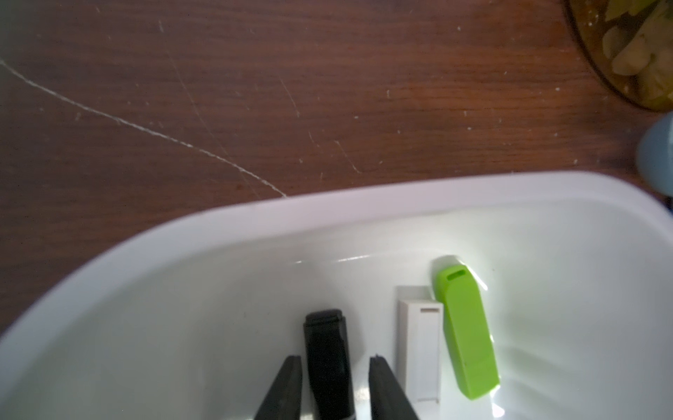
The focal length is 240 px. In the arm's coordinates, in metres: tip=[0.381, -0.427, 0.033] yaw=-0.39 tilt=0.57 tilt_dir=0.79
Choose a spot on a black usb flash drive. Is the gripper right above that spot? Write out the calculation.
Black usb flash drive: pixel (328, 349)
Spot straight below the gripper: (336, 357)
Gap right in the image ≈ -0.004 m
Gap up in the image ≈ 0.004 m
Image right, in the arm's axes = (cos(yaw), sin(yaw)) = (cos(-0.39), sin(-0.39)) = (0.925, -0.380)
Image up, in the arm's axes = (-sin(yaw), cos(yaw)) = (0.380, 0.925)
Move = gap right · image right + gap up · image up = -0.004 · (0.925, -0.380) + 0.004 · (0.380, 0.925) = (-0.002, 0.005) m
Goal = tip + move = (0.381, -0.427) + (-0.002, 0.005) = (0.379, -0.422) m
Distance to move = √((-0.002)² + 0.005²) = 0.005 m
Lined up (within 0.02 m)? 0.005 < 0.02, so yes
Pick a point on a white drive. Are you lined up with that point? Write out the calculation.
White drive: pixel (421, 349)
Spot straight below the gripper: (336, 357)
Gap right in the image ≈ 0.037 m
Gap up in the image ≈ 0.000 m
Image right, in the arm's axes = (cos(yaw), sin(yaw)) = (cos(-0.39), sin(-0.39)) = (0.925, -0.380)
Image up, in the arm's axes = (-sin(yaw), cos(yaw)) = (0.380, 0.925)
Move = gap right · image right + gap up · image up = 0.037 · (0.925, -0.380) + 0.000 · (0.380, 0.925) = (0.034, -0.014) m
Goal = tip + move = (0.381, -0.427) + (0.034, -0.014) = (0.415, -0.441) m
Distance to move = √(0.034² + (-0.014)²) = 0.037 m
Lined up (within 0.02 m)? 0.037 ≥ 0.02, so no
